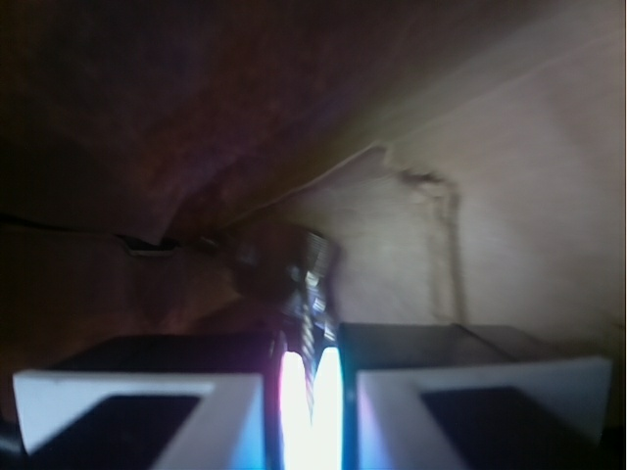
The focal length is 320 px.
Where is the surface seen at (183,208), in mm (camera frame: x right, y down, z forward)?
(-37, -10, 104)

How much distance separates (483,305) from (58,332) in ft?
0.348

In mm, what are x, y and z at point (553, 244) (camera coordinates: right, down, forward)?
(57, 1, 69)

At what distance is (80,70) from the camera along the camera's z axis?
6.0 centimetres

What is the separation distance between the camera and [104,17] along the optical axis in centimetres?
5.6

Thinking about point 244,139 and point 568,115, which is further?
point 244,139

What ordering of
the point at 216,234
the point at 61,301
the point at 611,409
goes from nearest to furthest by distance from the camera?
the point at 611,409
the point at 61,301
the point at 216,234

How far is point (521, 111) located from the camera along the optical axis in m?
0.074

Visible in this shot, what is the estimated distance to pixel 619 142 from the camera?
0.207ft

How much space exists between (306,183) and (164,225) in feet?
0.155

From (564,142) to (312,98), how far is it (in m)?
0.065

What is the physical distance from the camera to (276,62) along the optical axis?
0.273 ft

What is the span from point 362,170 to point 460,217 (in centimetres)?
2.9

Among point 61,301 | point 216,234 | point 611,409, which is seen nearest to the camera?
point 611,409

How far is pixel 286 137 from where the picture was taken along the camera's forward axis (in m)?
0.101

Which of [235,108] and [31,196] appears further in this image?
[235,108]

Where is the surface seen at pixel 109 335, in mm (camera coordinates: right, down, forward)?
(-55, 28, 91)

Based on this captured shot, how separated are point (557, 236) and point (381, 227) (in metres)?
0.041

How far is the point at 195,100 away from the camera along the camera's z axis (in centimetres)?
8.1

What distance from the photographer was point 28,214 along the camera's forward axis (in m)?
0.071

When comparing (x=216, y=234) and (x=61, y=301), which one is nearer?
(x=61, y=301)

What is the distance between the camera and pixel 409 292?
83 millimetres

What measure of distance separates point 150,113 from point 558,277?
0.101 m
